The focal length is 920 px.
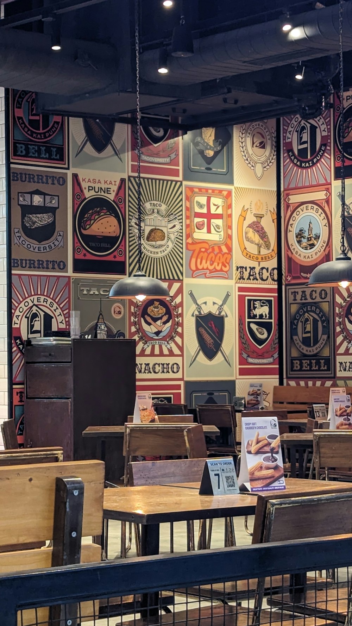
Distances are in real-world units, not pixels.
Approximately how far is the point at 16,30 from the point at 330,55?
9.96 feet

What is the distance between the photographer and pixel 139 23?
8297 millimetres

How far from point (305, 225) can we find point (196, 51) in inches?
149

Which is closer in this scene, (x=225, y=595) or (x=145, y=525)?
(x=225, y=595)

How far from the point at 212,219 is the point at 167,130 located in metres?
1.15

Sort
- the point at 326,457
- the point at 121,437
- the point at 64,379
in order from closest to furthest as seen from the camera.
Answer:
the point at 326,457 → the point at 121,437 → the point at 64,379

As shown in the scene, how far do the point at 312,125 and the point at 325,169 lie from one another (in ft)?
1.85

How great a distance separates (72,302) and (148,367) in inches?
45.9

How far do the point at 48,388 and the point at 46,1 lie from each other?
3502 millimetres

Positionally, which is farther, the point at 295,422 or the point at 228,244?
the point at 228,244

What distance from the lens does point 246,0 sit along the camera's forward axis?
7.87 m

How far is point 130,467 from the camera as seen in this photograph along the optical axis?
420cm

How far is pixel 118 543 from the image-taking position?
6648 millimetres

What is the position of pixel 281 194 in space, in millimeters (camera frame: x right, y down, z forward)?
(1295, -1456, 11320)

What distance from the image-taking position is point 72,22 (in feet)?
27.5

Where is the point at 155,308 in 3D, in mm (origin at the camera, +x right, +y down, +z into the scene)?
(-233, -53, 10211)

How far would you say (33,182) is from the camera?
936cm

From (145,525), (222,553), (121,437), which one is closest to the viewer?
(222,553)

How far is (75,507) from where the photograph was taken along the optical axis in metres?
2.37

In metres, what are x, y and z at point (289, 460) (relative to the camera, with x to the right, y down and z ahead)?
(1.20, 1.57, 9.76)

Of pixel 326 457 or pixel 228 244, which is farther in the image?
pixel 228 244

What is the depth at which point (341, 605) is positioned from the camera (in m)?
3.06

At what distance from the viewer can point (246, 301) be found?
11.0 m
